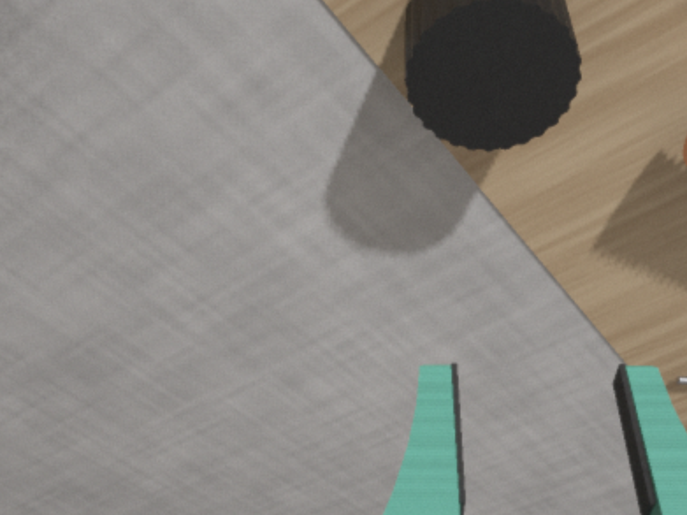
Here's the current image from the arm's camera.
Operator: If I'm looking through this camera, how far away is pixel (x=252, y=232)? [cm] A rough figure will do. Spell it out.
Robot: thirty centimetres
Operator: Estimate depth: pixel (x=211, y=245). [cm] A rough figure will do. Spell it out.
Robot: thirty-one centimetres
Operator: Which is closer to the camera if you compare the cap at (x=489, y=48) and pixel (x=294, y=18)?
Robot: the cap at (x=489, y=48)
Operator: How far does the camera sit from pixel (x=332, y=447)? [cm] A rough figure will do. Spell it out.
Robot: thirty-nine centimetres
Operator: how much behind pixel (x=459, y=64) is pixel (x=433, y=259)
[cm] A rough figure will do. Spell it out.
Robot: nine centimetres
